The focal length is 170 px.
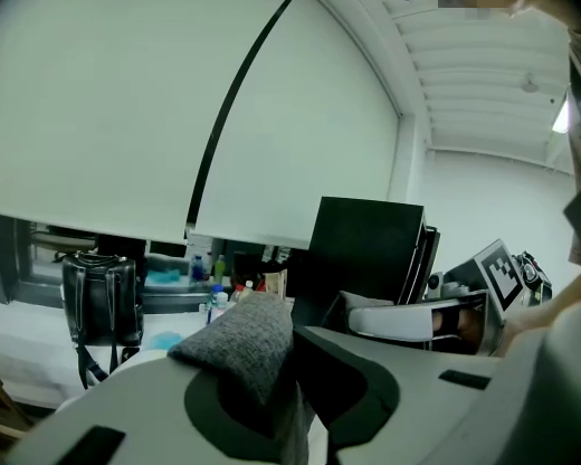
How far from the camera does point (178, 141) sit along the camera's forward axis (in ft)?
1.508

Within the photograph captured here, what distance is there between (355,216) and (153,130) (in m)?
0.698

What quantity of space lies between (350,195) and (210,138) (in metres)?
0.953

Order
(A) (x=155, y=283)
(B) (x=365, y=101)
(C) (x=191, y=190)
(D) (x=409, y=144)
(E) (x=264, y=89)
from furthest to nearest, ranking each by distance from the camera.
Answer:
(D) (x=409, y=144) > (B) (x=365, y=101) > (A) (x=155, y=283) > (E) (x=264, y=89) > (C) (x=191, y=190)

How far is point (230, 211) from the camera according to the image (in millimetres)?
639

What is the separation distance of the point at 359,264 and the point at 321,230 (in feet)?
0.601

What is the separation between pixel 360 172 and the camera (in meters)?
1.201

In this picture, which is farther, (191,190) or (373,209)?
(191,190)

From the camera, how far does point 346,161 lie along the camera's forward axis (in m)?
1.058

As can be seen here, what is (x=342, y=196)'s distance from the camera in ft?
3.605

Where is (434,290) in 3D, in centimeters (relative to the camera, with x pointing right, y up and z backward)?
(16.7, -6.5, -15.4)

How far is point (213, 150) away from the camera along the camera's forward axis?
54.6cm

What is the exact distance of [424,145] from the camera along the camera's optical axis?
6.397 feet

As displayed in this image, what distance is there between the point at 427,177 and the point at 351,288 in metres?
2.763

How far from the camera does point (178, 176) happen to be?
48.7cm

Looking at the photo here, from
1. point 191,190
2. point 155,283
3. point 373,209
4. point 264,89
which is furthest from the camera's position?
point 155,283

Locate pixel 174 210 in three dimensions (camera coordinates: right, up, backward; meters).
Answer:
(-0.388, 0.076, -0.503)

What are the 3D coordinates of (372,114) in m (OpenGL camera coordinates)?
(0.687, 1.002, -1.188)

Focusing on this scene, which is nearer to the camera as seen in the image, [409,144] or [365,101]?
[365,101]

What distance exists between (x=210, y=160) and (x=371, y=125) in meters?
1.311

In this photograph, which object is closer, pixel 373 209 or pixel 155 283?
pixel 373 209

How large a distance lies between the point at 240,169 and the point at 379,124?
140.3cm

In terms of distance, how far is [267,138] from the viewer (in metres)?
0.668
